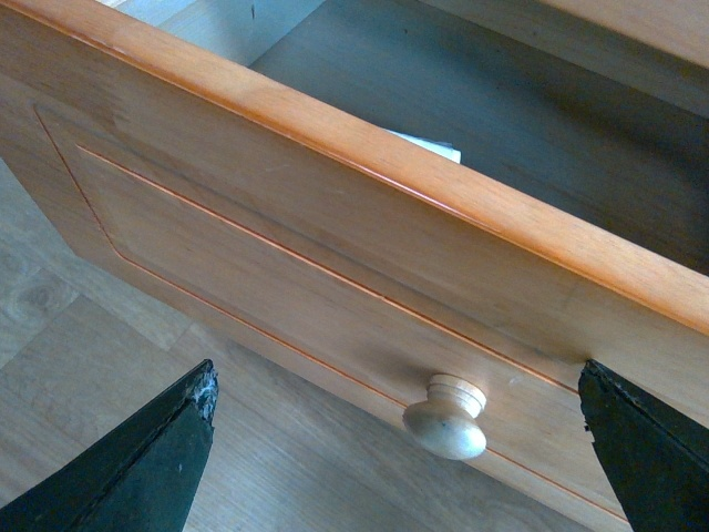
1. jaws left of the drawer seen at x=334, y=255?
No.
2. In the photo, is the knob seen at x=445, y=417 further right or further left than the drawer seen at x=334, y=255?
right
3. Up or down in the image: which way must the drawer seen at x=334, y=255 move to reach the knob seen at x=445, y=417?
down
